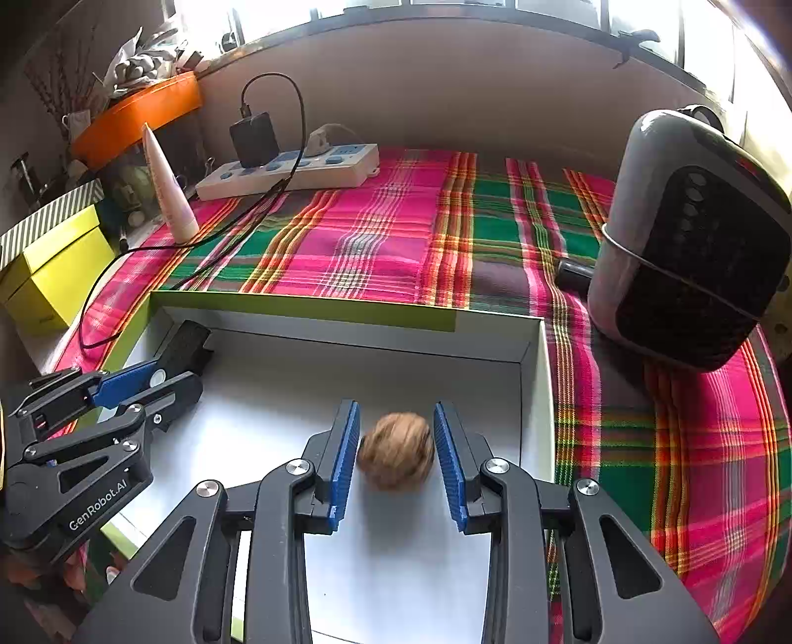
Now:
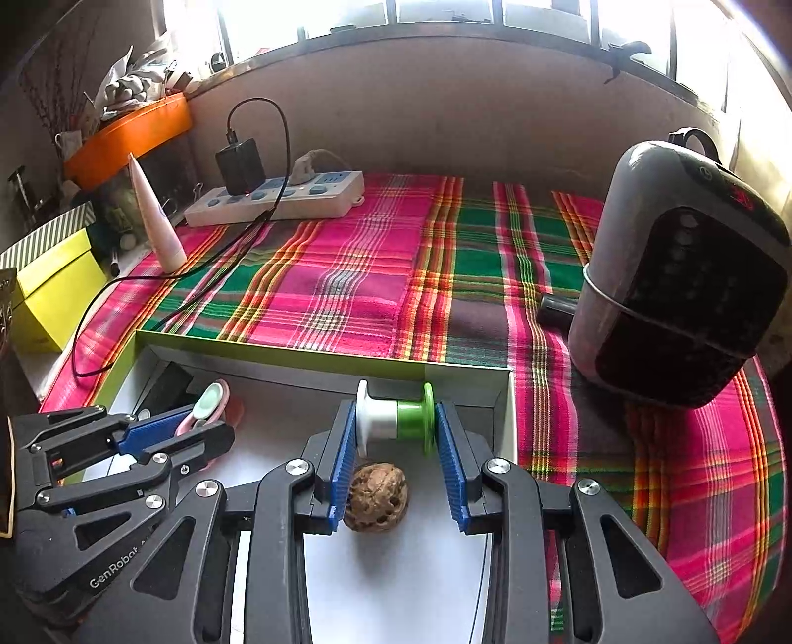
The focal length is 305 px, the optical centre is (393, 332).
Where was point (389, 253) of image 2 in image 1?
[407, 219]
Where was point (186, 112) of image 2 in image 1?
[196, 90]
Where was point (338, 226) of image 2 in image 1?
[355, 194]
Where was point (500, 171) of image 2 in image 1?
[512, 148]
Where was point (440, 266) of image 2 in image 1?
[459, 231]
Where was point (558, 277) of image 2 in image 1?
[573, 245]
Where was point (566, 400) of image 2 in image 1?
[587, 356]
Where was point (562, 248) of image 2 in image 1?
[575, 219]
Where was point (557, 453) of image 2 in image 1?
[582, 406]
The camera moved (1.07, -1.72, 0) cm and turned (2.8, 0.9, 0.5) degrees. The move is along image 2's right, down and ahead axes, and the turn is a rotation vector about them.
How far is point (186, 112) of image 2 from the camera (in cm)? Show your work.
In image 1: (196, 90)
Lens distortion: too large to triangulate
Depth by eye ~ 32.1 cm
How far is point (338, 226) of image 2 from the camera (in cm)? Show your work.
In image 1: (355, 194)
Lens distortion: too large to triangulate
Depth by eye ~ 27.8 cm
